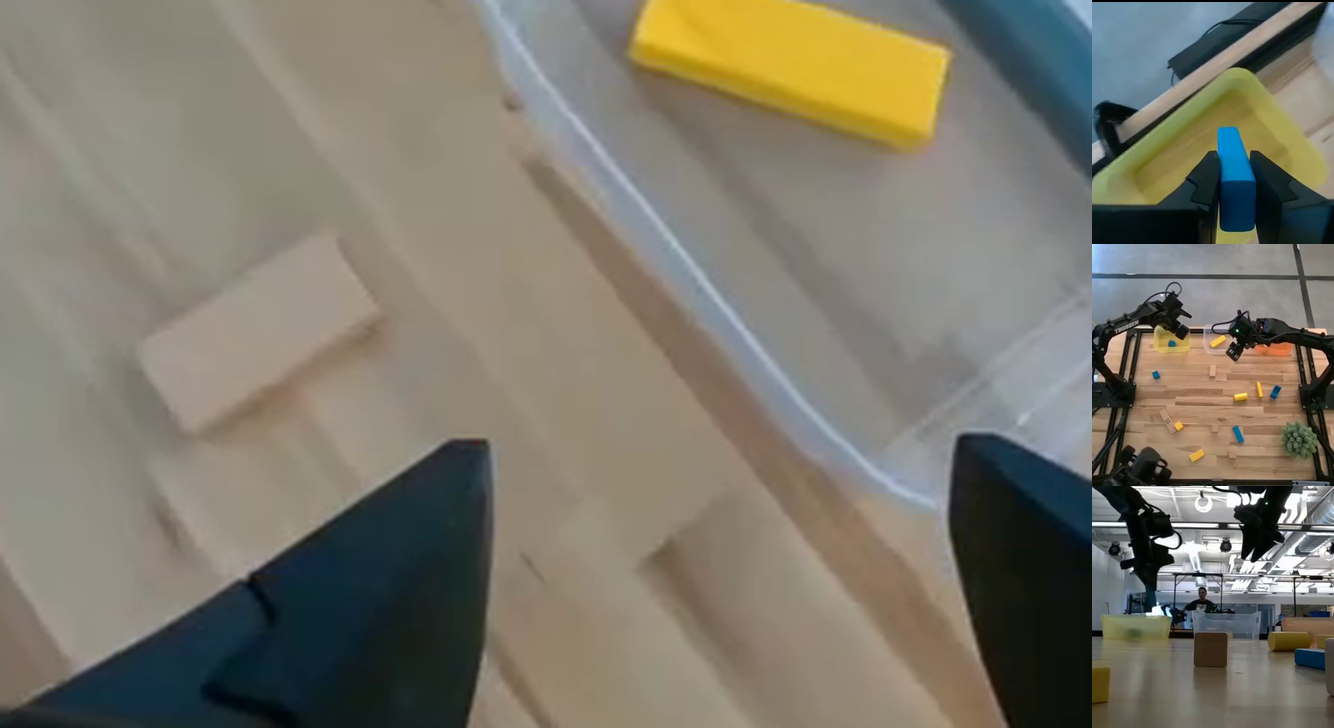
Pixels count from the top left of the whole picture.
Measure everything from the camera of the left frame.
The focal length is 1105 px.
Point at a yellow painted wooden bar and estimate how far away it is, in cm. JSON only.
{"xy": [787, 52], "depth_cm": 32.1}
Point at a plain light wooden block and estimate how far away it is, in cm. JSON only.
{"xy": [257, 332], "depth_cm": 30.1}
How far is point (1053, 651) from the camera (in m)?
0.085
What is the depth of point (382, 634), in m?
0.072
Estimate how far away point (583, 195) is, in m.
0.331
